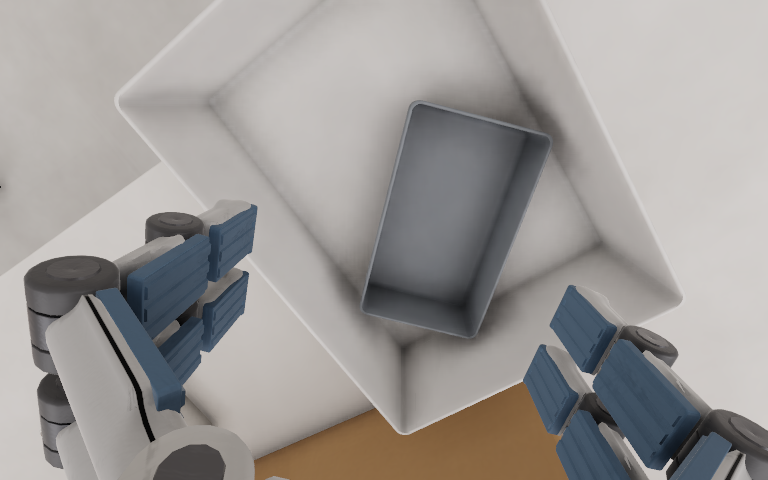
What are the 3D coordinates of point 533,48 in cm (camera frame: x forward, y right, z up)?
(28.3, 11.4, 14.6)

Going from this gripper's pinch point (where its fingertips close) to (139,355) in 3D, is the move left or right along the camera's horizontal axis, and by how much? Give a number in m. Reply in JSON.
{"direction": "left", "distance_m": 0.046}

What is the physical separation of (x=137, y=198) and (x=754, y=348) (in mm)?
784

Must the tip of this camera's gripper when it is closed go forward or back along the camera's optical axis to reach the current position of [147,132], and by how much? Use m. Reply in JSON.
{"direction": "forward", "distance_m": 0.131}

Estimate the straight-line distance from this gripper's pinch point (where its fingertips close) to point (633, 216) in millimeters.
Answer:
244

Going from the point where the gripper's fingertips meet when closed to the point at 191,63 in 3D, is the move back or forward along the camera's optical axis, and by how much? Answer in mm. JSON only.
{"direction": "forward", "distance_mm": 143}

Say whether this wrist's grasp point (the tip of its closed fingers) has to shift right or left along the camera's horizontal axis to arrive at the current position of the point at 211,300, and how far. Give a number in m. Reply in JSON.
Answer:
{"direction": "left", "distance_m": 0.064}

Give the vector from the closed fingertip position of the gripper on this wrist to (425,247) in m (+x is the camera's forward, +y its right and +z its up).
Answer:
(0.289, 0.043, 0.014)

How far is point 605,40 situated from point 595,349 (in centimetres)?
36.2

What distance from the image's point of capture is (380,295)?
43.4cm

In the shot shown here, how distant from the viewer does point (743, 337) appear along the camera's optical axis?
18.30 inches

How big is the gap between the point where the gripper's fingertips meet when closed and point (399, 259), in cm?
29.6

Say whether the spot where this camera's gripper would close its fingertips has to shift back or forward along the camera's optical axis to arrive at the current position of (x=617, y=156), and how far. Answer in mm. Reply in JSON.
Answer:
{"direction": "forward", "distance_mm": 115}

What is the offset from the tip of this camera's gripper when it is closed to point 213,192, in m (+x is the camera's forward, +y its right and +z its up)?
(0.163, -0.148, 0.063)

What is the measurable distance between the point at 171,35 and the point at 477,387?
1336mm

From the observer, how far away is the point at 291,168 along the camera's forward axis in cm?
41.4

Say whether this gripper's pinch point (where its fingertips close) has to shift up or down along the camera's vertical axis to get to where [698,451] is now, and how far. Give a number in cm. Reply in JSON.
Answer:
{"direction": "down", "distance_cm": 1.8}

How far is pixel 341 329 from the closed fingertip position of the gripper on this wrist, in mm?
240

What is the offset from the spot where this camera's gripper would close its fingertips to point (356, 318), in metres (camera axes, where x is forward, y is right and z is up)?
(0.269, -0.037, -0.065)

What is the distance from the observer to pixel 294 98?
1.271 feet
